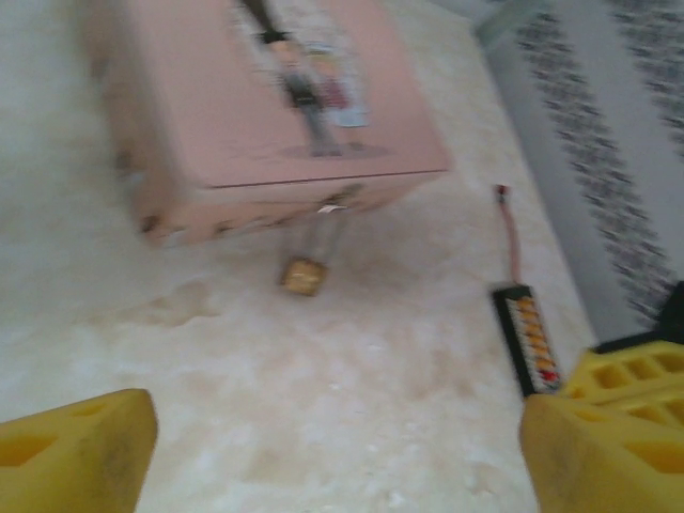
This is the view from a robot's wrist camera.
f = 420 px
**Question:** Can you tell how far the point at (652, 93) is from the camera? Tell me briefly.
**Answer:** That's 0.608 m.

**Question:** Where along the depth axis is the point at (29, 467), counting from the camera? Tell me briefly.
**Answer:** The camera is 0.061 m from the point at (29, 467).

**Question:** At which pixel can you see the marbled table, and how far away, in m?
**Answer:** (321, 363), 0.320 m

